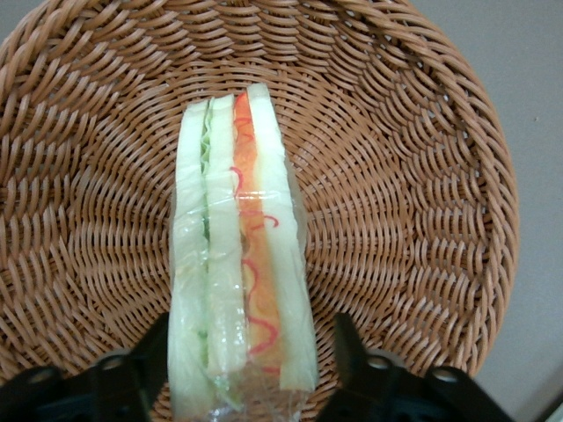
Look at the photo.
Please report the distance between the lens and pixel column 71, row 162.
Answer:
It's about 20.2 centimeters away.
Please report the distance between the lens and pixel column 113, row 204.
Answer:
It's about 21.0 centimeters away.
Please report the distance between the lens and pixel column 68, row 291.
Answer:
It's about 21.4 centimeters away.
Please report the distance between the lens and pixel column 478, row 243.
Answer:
It's about 18.2 centimeters away.
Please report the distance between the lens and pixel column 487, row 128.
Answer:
It's about 16.3 centimeters away.
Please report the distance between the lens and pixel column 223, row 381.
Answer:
It's about 10.5 centimeters away.
